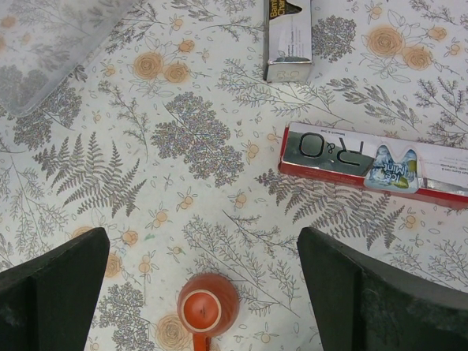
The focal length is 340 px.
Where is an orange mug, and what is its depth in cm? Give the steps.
Pixel: (209, 295)
Endpoints: (180, 293), (226, 330)
Apparent size = √((226 − 180)² + (330 − 293)²) = 59 px
Physical size ≈ 5.8 cm
Distance = focal length × physical size ÷ apparent size = 340 × 5.8 ÷ 59 = 33.4 cm
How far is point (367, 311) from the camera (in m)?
0.088
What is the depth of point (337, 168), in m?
0.337
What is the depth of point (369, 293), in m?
0.087
